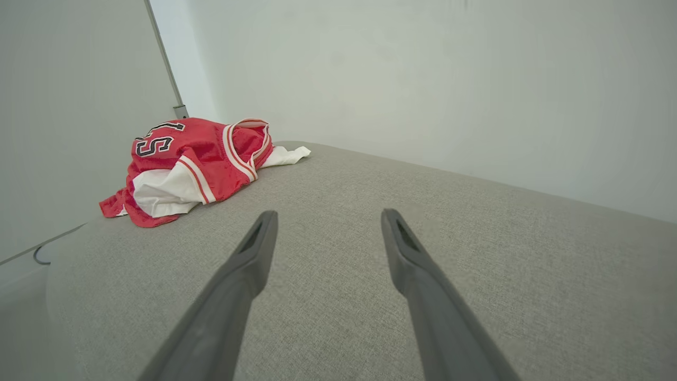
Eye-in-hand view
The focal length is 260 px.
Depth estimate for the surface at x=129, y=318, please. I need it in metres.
Somewhere near 0.234 m.

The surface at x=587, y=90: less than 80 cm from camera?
Yes.

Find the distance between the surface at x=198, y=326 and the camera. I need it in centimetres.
6.1 cm or so.

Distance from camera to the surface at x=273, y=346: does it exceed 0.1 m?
Yes.

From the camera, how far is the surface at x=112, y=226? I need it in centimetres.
The camera is 36.6 cm from the surface at x=112, y=226.

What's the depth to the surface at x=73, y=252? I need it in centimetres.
I'd say 34.0 cm.

